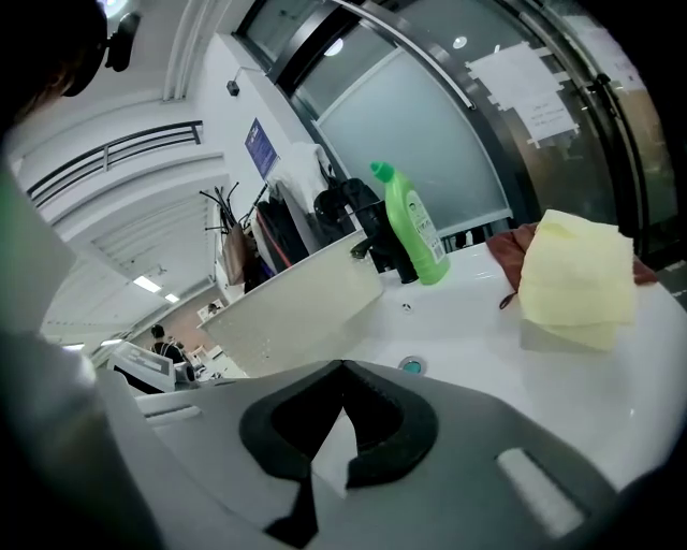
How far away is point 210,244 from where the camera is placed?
9.818 feet

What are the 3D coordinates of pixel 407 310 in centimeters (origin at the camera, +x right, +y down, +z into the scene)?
(12.8, 6.7, 31.1)

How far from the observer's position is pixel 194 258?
309.0 cm

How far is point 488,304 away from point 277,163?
137.0cm

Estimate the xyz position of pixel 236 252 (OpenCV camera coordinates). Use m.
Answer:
(-0.586, -0.137, 0.795)

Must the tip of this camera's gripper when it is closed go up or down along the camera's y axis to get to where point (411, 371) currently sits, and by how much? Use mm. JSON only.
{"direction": "down", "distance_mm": 126}

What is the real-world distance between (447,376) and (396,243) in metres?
0.26

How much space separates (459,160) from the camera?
2.282 ft

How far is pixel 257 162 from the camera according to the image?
43.32 inches

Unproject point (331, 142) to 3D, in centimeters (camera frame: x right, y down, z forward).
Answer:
(-9.6, -106.5, 105.9)

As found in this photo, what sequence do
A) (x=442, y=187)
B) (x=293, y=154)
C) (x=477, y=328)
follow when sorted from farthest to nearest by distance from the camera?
1. (x=442, y=187)
2. (x=293, y=154)
3. (x=477, y=328)

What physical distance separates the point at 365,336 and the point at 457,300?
251 millimetres

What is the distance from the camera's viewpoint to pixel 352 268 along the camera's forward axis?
1.012 ft

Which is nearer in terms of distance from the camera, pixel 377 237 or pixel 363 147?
pixel 377 237

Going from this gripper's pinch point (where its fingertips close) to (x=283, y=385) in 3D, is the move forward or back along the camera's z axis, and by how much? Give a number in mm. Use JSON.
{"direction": "back", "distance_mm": 36}

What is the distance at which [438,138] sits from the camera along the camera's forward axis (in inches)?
27.27

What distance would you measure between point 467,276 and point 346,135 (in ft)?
4.25

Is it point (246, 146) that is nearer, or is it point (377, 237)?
point (377, 237)

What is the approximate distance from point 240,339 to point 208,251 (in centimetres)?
445.6

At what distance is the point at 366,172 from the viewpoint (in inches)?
41.33

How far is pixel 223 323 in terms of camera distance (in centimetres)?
21.0

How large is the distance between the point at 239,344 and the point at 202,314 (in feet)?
18.63

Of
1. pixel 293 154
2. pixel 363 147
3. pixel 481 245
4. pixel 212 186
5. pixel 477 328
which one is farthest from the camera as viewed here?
pixel 212 186

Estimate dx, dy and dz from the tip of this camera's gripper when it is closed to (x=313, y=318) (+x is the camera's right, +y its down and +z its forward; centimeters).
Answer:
(-4.4, 1.8, 17.0)

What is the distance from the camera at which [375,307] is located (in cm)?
36.0

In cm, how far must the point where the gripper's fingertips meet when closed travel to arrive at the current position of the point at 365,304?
22.7
